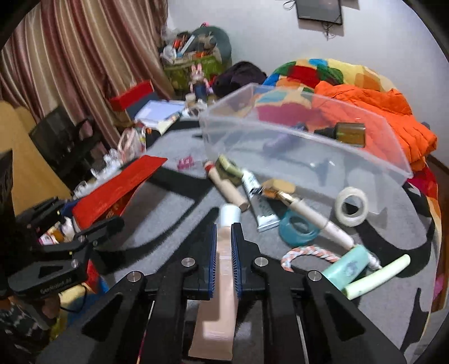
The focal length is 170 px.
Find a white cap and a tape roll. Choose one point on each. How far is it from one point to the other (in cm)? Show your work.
White cap: pixel (229, 212), depth ≈ 16.2 cm
Tape roll: pixel (348, 220), depth ≈ 13.6 cm
Difference in the image plane ≈ 11.9 cm
Depth difference = 16.2 - 13.6 = 2.6 cm
Distance = √(difference in the image plane² + depth difference²) = √(11.9² + 2.6²) = 12.2 cm
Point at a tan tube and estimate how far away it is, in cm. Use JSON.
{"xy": [225, 186], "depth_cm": 19.4}
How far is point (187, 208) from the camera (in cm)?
19.5
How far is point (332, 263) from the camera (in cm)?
12.4
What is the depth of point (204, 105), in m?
0.992
